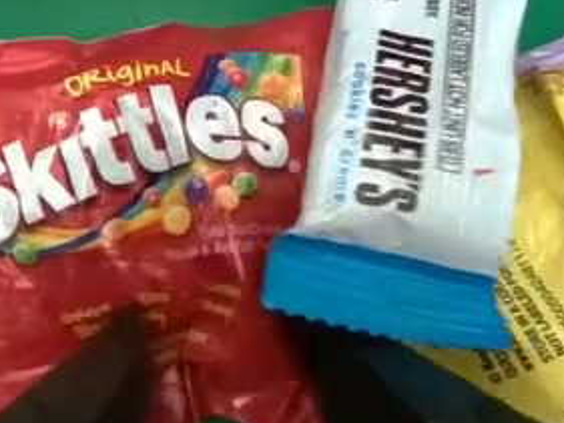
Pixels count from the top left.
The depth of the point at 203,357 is 3.9 inches.
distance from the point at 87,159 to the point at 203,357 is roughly 1.4 inches
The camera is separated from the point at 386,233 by 3.7 inches.
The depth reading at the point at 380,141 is 3.8 inches.
